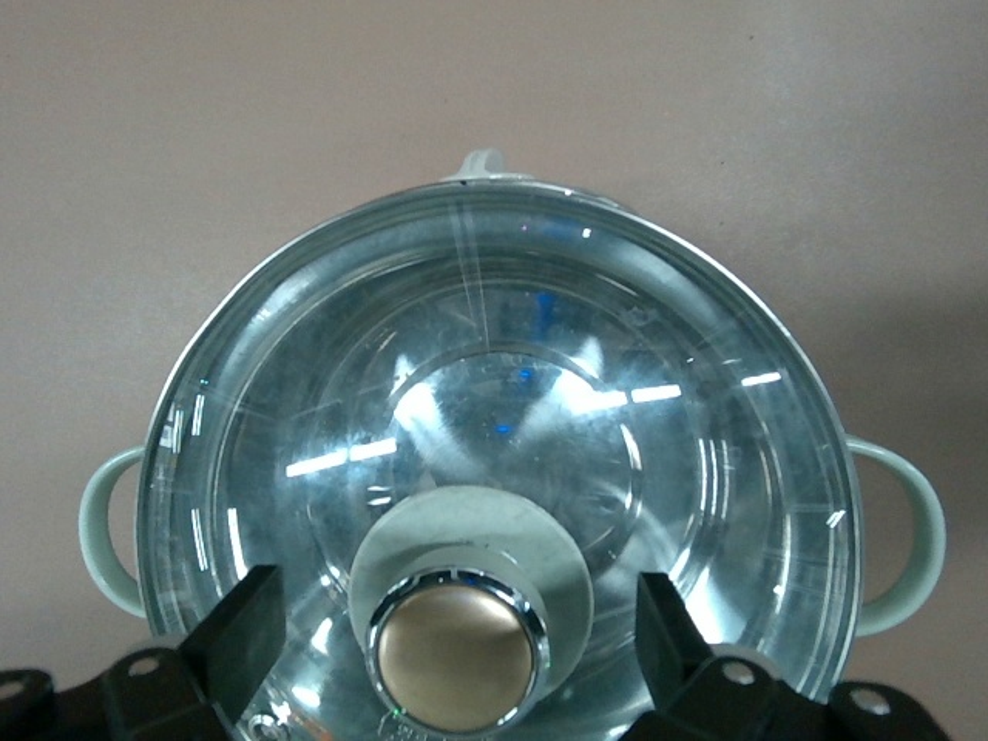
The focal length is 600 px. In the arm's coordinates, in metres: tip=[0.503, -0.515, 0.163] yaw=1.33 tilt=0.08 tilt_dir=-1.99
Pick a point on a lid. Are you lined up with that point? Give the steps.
Lid: at (516, 338)
Spot straight below the gripper: (461, 603)
Error right in the image ≈ 0.011 m
Error up in the image ≈ 0.071 m
Image right, in the arm's axes = (cos(yaw), sin(yaw)) = (cos(1.33), sin(1.33)) = (0.238, 0.971)
Image up, in the arm's axes = (-sin(yaw), cos(yaw)) = (-0.971, 0.238)
Move = error right × image right + error up × image up = 0.011 × (0.238, 0.971) + 0.071 × (-0.971, 0.238) = (-0.066, 0.028) m
New position = tip + move = (0.503, -0.515) + (-0.066, 0.028) = (0.437, -0.487) m
Length of the move = √((-0.066)² + 0.028²) = 0.072 m
Lined up (within 0.02 m)? 0.072 ≥ 0.02, so no
